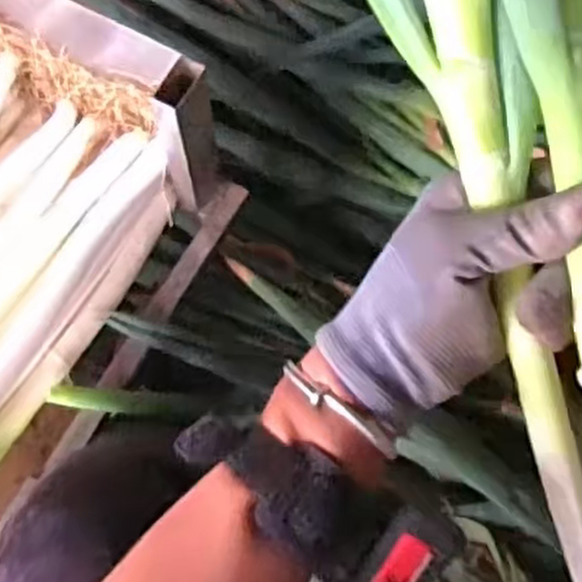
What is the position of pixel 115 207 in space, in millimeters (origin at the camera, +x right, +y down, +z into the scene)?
(-135, -67, 585)

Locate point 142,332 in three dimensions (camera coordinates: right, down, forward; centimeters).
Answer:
(-11.6, 3.0, 60.3)

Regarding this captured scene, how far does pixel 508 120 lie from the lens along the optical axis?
0.292 metres

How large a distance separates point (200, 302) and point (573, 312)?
457 mm

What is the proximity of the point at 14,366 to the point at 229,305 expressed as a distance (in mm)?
236

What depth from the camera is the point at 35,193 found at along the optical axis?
59.8cm

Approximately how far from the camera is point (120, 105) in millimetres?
592

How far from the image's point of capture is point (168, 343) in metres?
0.605

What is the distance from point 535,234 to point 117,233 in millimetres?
381

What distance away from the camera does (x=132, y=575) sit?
11.93 inches

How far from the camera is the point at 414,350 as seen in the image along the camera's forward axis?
0.306 meters

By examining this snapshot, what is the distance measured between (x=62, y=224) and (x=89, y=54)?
134 mm

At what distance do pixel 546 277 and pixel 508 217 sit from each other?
0.118 feet

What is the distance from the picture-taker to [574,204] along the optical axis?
0.276m

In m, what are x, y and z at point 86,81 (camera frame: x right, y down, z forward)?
(-0.163, -0.170, 0.595)

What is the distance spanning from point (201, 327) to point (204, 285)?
1.59 inches

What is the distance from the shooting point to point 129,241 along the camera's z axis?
23.90 inches

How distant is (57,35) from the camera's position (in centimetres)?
57.7
